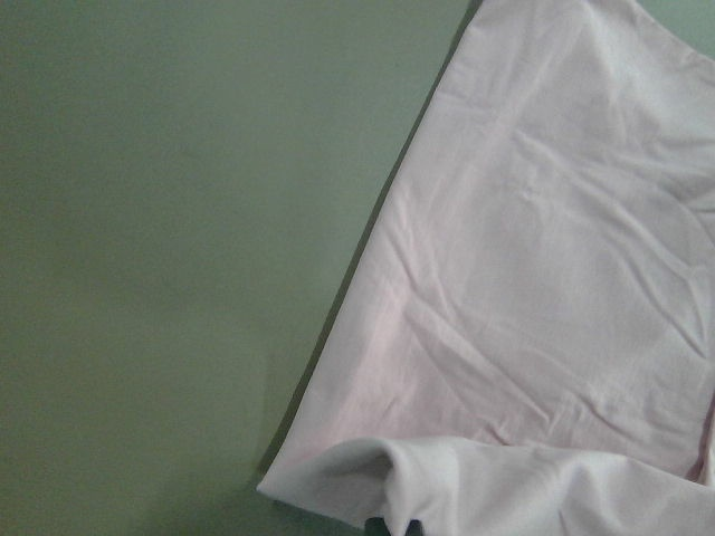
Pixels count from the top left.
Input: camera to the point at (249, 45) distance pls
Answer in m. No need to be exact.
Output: 0.28
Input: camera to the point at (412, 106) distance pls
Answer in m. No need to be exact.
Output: 0.29
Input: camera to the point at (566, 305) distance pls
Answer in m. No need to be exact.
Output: 0.29
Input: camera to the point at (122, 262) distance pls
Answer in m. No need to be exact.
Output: 0.26
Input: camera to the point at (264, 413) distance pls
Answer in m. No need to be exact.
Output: 0.26
